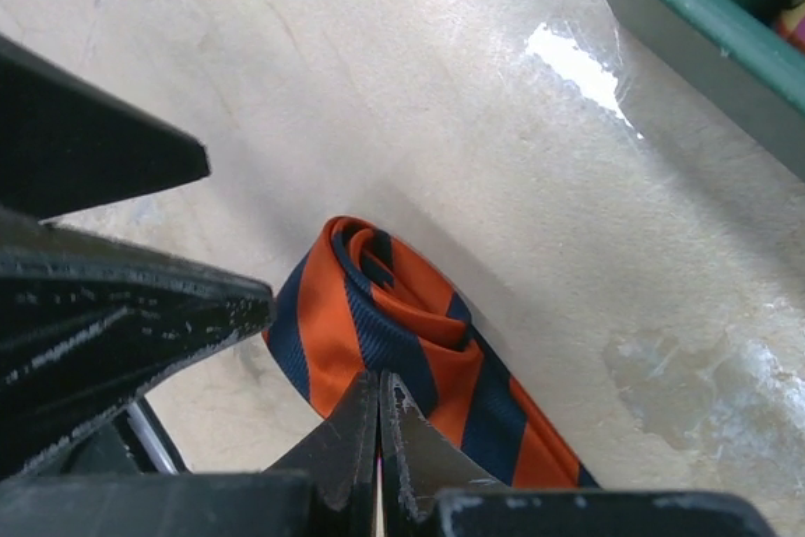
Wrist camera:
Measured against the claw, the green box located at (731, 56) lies right.
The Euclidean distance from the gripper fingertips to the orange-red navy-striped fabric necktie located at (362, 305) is 22 millimeters.
